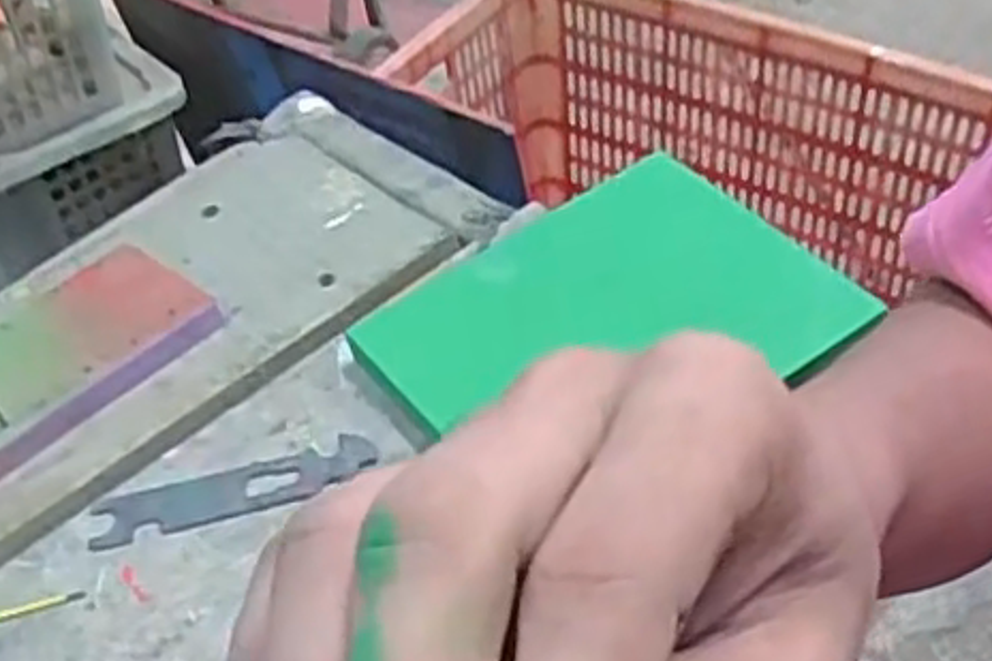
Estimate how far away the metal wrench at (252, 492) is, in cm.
59.0
